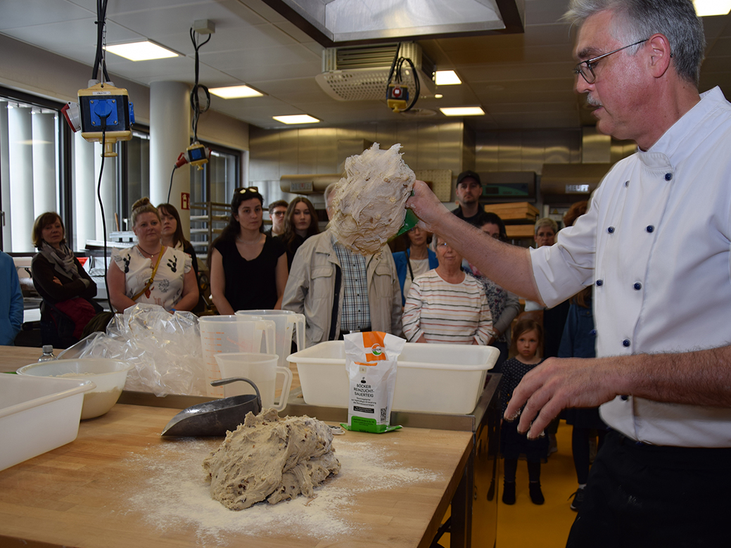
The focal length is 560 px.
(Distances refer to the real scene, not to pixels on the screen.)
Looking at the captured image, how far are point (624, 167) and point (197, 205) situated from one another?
548 cm

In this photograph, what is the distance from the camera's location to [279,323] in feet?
5.63

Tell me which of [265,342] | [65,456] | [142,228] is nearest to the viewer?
[65,456]

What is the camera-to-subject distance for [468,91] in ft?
19.1

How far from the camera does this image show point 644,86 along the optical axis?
3.75 feet

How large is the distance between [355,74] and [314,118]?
356 cm

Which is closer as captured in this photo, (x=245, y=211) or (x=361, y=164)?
(x=361, y=164)

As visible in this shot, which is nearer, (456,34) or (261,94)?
(456,34)

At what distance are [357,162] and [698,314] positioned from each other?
78 cm

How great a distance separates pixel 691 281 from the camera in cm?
105

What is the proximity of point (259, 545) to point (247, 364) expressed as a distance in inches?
23.6

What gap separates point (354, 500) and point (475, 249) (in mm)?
716

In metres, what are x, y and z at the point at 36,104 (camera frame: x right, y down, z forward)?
(-2.89, -1.49, 5.04)

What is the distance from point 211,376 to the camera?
1.59 meters

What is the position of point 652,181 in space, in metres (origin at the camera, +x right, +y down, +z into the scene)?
(0.61, -0.20, 1.19)

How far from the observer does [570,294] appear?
4.78 feet

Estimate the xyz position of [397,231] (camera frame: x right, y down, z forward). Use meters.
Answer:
(0.08, -0.10, 1.35)

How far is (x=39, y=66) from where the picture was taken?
492cm

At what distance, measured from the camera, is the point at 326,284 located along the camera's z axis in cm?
284

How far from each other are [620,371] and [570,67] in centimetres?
472

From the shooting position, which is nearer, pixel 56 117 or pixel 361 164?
pixel 361 164

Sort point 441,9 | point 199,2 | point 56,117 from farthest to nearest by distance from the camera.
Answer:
point 56,117 → point 199,2 → point 441,9

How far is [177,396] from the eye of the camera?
1.49 metres
